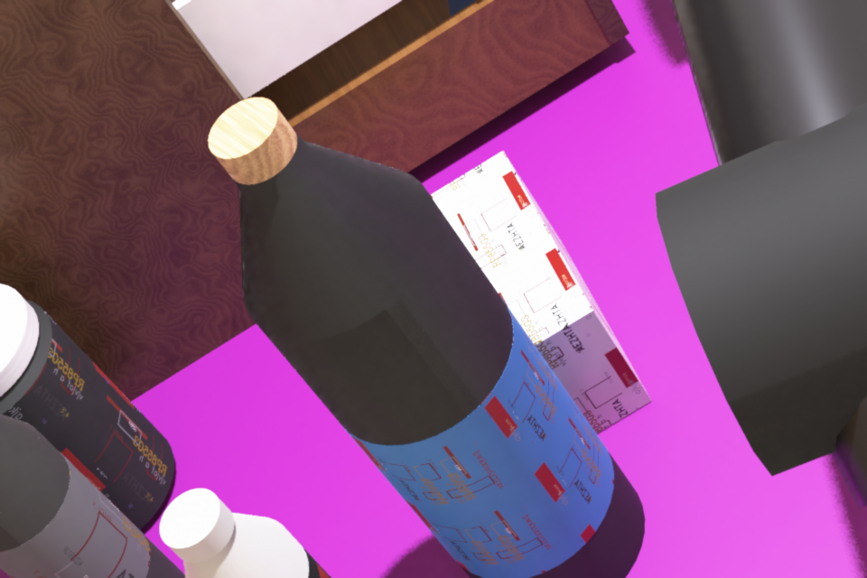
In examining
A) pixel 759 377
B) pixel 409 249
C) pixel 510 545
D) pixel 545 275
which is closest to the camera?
pixel 759 377

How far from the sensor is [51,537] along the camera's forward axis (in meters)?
1.03

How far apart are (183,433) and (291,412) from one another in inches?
2.67

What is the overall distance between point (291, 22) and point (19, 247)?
0.607 ft

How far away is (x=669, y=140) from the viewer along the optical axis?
1.16 m

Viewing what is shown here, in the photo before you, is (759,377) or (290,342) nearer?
(759,377)

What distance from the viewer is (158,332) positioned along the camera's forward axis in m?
1.20

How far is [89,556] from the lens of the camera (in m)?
1.05

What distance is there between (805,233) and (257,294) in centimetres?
25.3

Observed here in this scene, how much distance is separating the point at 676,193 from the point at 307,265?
16.9 centimetres

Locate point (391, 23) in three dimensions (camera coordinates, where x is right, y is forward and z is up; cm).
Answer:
(-2.5, 130.0, 15.9)

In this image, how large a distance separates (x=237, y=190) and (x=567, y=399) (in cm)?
27.5

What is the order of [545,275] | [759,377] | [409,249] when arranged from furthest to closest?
[545,275] → [409,249] → [759,377]

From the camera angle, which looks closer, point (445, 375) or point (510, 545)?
point (445, 375)

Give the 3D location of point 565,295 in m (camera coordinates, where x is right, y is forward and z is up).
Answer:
(0.062, 1.020, -0.003)

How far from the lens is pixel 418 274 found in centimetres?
84.8

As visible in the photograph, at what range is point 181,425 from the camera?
119.7 centimetres

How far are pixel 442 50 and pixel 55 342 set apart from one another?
0.865 ft

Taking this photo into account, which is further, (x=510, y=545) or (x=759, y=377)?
(x=510, y=545)

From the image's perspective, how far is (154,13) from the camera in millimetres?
1070

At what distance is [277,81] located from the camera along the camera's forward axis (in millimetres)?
1314

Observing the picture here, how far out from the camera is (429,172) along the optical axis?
4.045ft

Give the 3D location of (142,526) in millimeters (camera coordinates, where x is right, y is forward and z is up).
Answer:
(-155, 1154, -127)
